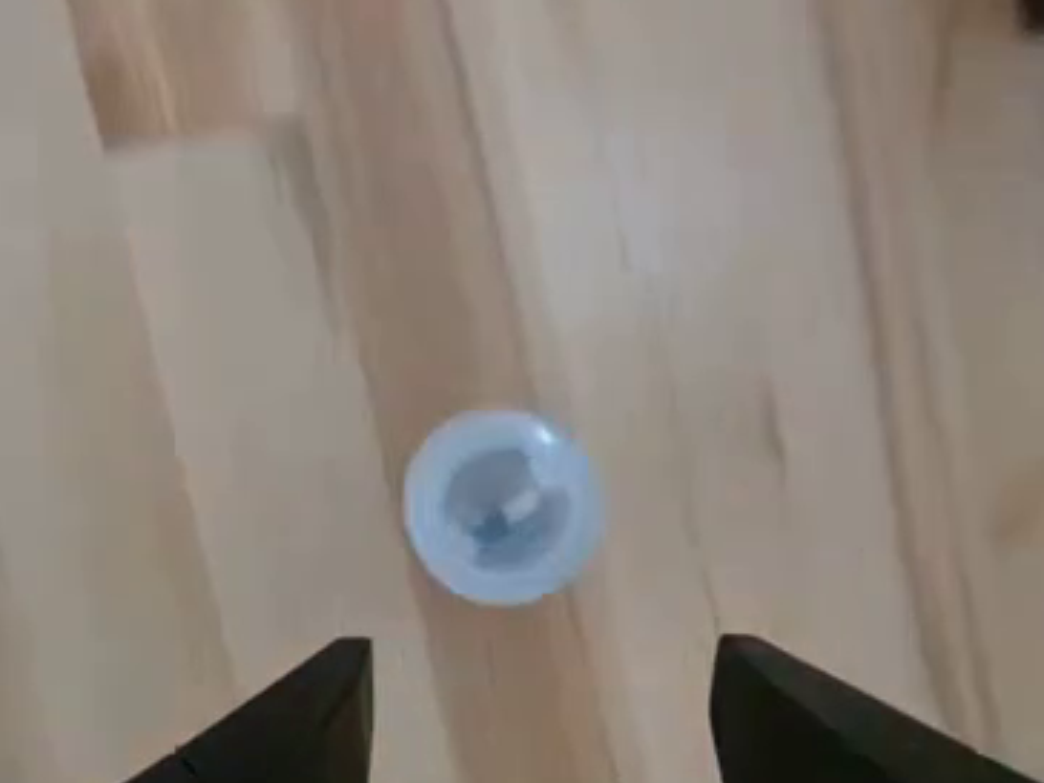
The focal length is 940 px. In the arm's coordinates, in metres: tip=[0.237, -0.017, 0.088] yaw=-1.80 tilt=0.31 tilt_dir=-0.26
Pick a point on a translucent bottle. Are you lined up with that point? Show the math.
Translucent bottle: pixel (503, 511)
Where the gripper would land: (501, 576)
Gap right in the picture ≈ 0.000 m
Gap up in the picture ≈ 0.014 m
Picture right, in the arm's axes = (cos(yaw), sin(yaw)) = (cos(-1.80), sin(-1.80)) = (-0.227, -0.974)
Picture up, in the arm's axes = (-sin(yaw), cos(yaw)) = (0.974, -0.227)
Move = gap right × picture right + gap up × picture up = 0.000 × (-0.227, -0.974) + 0.014 × (0.974, -0.227) = (0.014, -0.003) m
Goal = tip + move = (0.237, -0.017) + (0.014, -0.003) = (0.251, -0.020) m
Length of the move = √(0.014² + (-0.003)²) = 0.014 m
Lined up (within 0.02 m)? 0.014 < 0.02, so yes
